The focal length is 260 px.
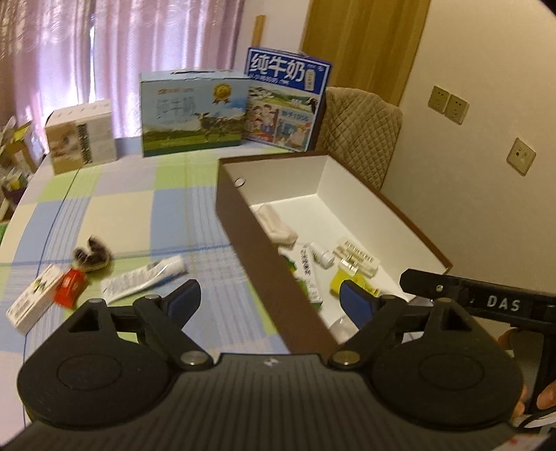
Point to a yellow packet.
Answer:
[342, 279]

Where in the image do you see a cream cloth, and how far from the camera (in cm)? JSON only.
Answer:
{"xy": [278, 225], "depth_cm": 41.2}

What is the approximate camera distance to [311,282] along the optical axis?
0.366m

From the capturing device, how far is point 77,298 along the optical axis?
0.292 m

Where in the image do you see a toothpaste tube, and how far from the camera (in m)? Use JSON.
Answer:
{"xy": [142, 275], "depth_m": 0.342}

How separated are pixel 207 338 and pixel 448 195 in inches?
35.56

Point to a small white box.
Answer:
[33, 303]

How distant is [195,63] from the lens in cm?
124.5

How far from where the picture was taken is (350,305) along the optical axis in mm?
120

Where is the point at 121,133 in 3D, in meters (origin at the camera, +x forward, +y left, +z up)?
(1.347, 0.924, 0.541)

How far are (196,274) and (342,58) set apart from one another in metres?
0.777

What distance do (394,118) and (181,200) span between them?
2.814 ft

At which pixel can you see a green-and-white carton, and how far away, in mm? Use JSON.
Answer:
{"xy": [306, 273], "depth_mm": 376}

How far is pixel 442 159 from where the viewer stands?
783 millimetres

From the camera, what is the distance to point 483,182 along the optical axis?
25.01 inches

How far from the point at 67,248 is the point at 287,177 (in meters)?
0.443

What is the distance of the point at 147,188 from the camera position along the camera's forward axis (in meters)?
0.505

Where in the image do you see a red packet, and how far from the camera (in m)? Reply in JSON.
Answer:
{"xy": [69, 286], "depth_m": 0.278}

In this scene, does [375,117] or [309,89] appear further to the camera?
[375,117]

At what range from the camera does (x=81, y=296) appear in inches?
11.75

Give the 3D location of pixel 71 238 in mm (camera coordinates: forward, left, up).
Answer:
(364, 360, -32)

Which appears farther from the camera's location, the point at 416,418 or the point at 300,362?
the point at 300,362

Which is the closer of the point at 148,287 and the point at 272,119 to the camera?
the point at 148,287
